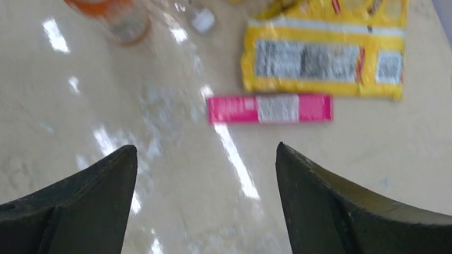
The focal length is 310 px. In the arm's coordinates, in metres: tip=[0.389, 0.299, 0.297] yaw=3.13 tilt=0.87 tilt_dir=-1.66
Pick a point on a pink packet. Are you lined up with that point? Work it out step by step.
Pink packet: at (285, 109)
Going straight down, the gripper lands at: (189, 124)
Offset right in the picture ≈ 0.127 m
Offset up in the picture ≈ 0.021 m
Picture right, in the arm's axes = (cos(yaw), sin(yaw)) = (cos(3.13), sin(3.13)) = (-1.000, 0.012)
Picture up, in the arm's axes = (-sin(yaw), cos(yaw)) = (-0.012, -1.000)
Move = offset right × picture right + offset up × picture up = 0.127 × (-1.000, 0.012) + 0.021 × (-0.012, -1.000) = (-0.127, -0.019) m
Target = tip + move = (0.389, 0.299) + (-0.127, -0.019) = (0.262, 0.280) m
Distance to move = √((-0.127)² + (-0.019)²) = 0.128 m
Lined up (within 0.02 m)? 0.128 ≥ 0.02, so no
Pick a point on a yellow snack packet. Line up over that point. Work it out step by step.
Yellow snack packet: at (328, 37)
Going straight down, the gripper lands at: (189, 124)
Offset right in the picture ≈ 0.185 m
Offset up in the picture ≈ 0.118 m
Picture right, in the arm's axes = (cos(yaw), sin(yaw)) = (cos(3.13), sin(3.13)) = (-1.000, 0.012)
Picture up, in the arm's axes = (-sin(yaw), cos(yaw)) = (-0.012, -1.000)
Move = offset right × picture right + offset up × picture up = 0.185 × (-1.000, 0.012) + 0.118 × (-0.012, -1.000) = (-0.186, -0.116) m
Target = tip + move = (0.389, 0.299) + (-0.186, -0.116) = (0.203, 0.183) m
Distance to move = √((-0.186)² + (-0.116)²) = 0.219 m
Lined up before moving (within 0.02 m)? 0.219 ≥ 0.02, so no
